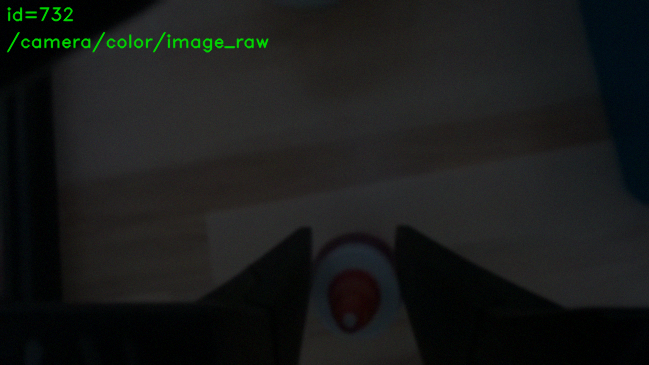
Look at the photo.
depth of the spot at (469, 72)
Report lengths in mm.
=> 197
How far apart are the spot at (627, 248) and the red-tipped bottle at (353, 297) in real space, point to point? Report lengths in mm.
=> 174
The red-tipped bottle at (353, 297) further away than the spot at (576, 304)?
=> no
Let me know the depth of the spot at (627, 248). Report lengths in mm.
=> 176
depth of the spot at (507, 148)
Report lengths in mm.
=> 190
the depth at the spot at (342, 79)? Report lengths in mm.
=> 206
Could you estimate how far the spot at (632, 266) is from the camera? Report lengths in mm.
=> 175
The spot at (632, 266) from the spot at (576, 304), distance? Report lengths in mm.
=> 36
